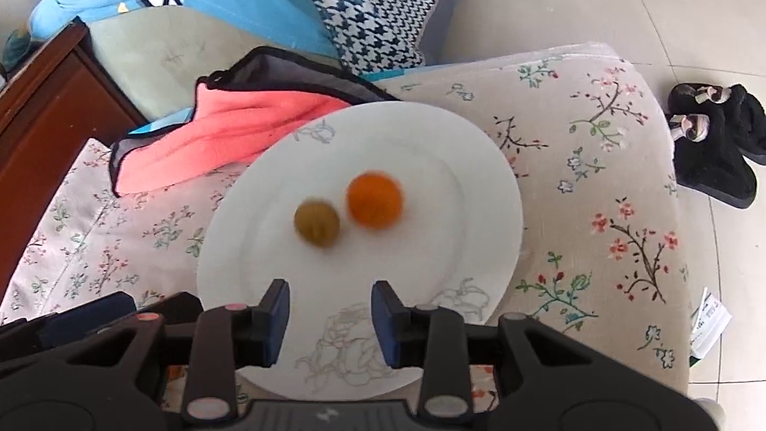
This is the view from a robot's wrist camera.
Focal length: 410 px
width (the brownish-green fruit @ column 316, row 222) ... 29 millimeters.
Euclidean distance the orange fruit @ column 374, row 200 to the white plate @ column 490, row 177 ... 67 millimeters.
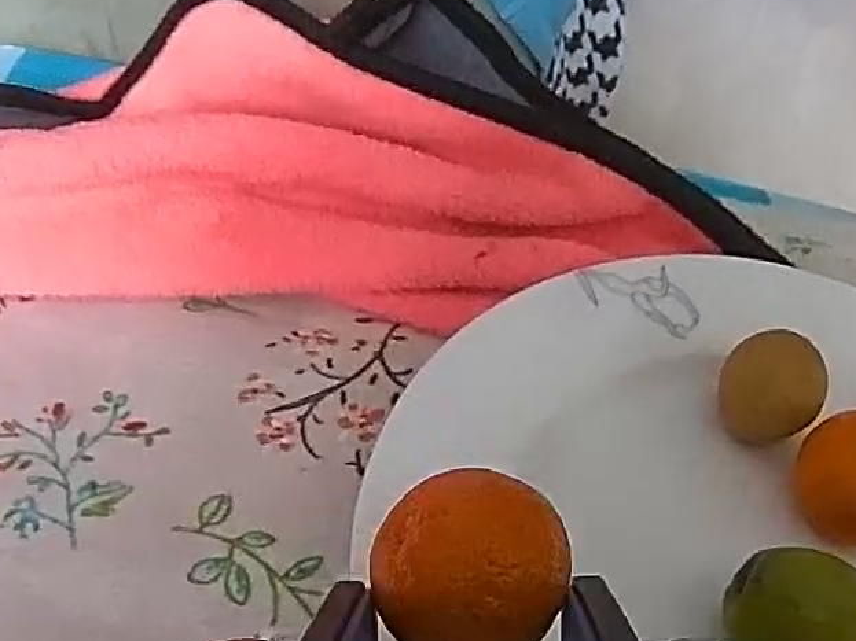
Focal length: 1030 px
width (the brownish kiwi-like fruit @ column 771, row 386) ... 30 millimeters.
Euclidean distance the brownish kiwi-like fruit @ column 771, row 386 to the white plate @ column 610, row 358 ... 41 millimeters.
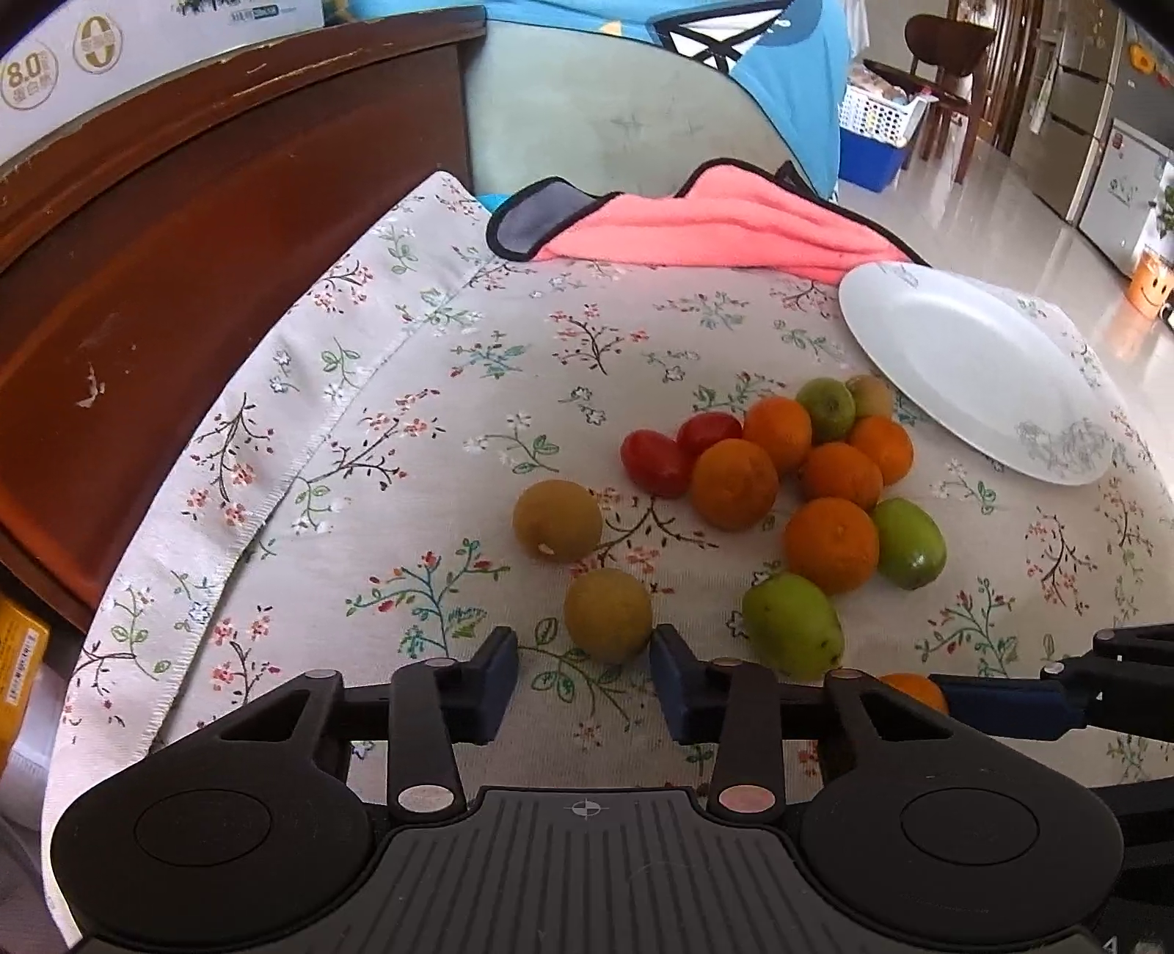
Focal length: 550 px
width (the brown fruit @ column 607, row 615) ... 26 millimeters.
Euclidean distance the white plate @ column 969, row 368 to the blue basket @ column 874, row 155 ... 1583 millimeters.
